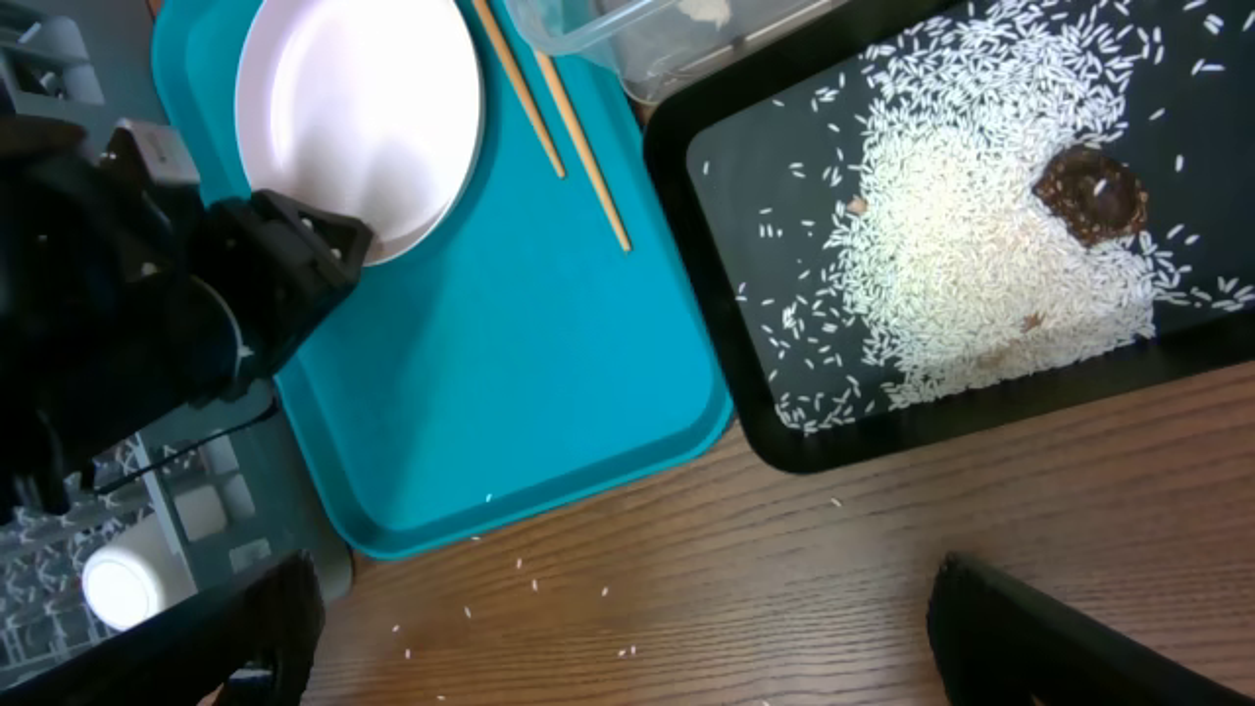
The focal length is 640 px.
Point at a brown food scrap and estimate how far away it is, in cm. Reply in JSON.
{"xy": [1091, 193], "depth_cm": 25.6}
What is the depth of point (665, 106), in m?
0.307
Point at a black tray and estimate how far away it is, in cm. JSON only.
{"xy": [1204, 342], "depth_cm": 25.6}
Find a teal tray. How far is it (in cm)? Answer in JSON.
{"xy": [502, 383], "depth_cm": 38.9}
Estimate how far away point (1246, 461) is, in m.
0.265
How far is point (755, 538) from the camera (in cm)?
34.6
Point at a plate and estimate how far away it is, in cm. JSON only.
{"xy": [359, 85], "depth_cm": 39.4}
